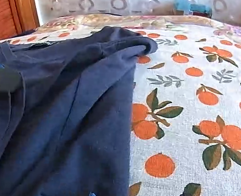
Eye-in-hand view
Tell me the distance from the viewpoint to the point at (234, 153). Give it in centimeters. 15 centimeters
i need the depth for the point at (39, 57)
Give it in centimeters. 29 centimeters
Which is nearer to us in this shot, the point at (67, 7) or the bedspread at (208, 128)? the bedspread at (208, 128)
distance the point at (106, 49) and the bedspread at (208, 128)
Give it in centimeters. 14 centimeters
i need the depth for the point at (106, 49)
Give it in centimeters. 24 centimeters
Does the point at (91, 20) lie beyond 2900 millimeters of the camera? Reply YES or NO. NO
